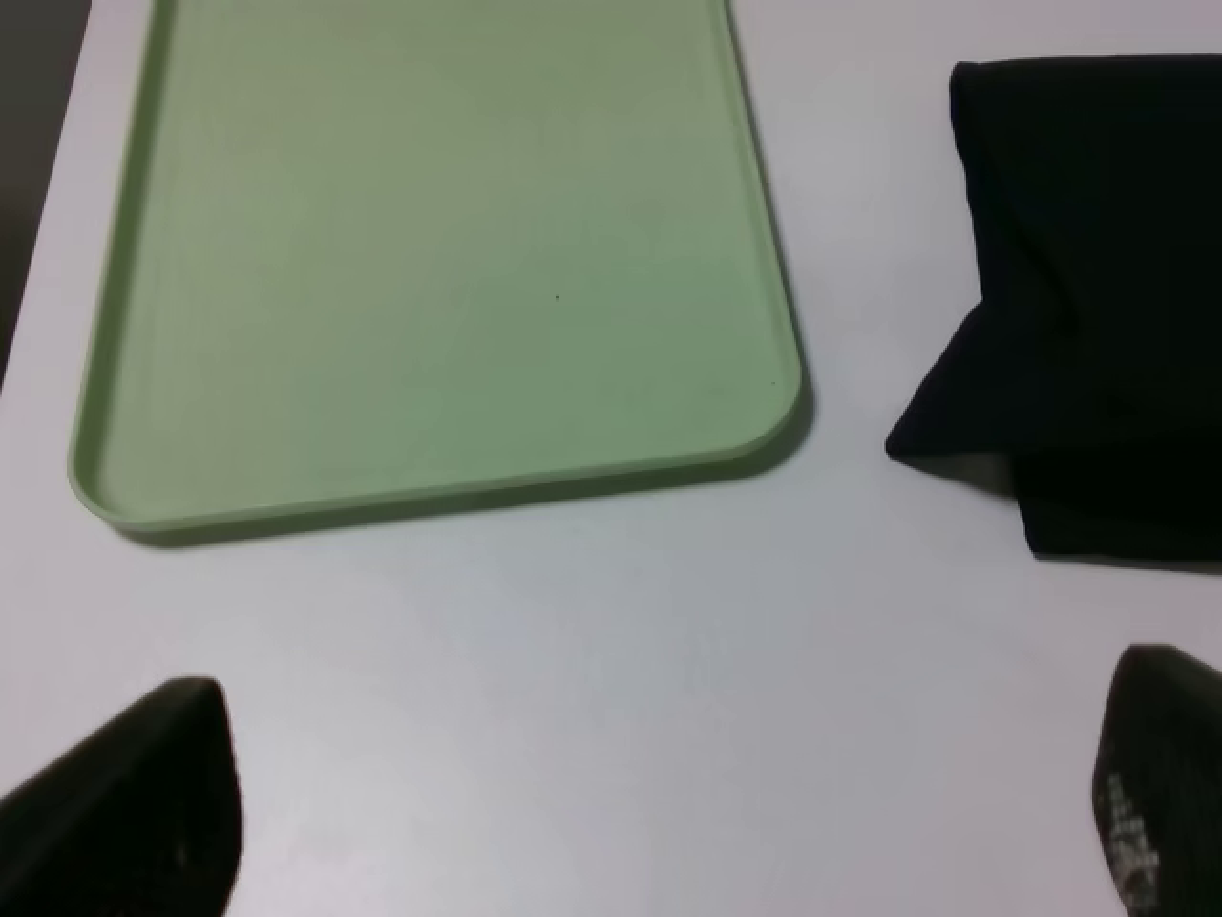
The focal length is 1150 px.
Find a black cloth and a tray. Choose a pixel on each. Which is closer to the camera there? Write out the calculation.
Black cloth: pixel (1079, 371), depth ~ 37.7 cm
Tray: pixel (443, 247), depth ~ 46.3 cm
Comparison: 37.7 < 46.3
Answer: black cloth
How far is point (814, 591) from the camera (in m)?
0.38
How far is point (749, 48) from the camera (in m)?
0.51
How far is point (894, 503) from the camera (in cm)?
39.5
